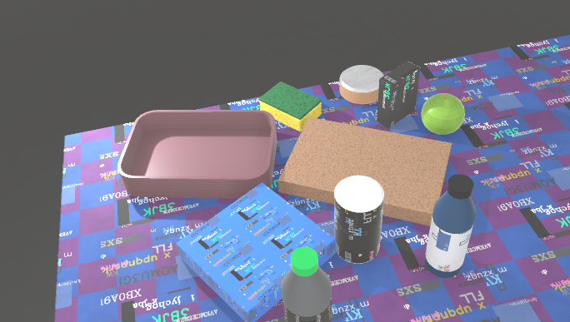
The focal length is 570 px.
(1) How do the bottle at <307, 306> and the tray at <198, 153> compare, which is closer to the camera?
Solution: It's the bottle.
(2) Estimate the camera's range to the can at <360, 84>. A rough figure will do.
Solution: Roughly 1.06 meters from the viewpoint.
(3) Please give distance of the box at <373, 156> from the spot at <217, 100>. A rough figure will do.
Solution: The distance is about 1.56 meters.
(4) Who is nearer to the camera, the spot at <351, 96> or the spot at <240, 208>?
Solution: The spot at <240, 208>, it seems.
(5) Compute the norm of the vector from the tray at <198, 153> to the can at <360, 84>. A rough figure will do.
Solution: It comes to 0.32 meters.
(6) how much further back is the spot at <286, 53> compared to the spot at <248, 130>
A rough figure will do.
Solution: Roughly 1.58 meters.
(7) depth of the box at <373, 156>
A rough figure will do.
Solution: Depth: 0.93 meters.
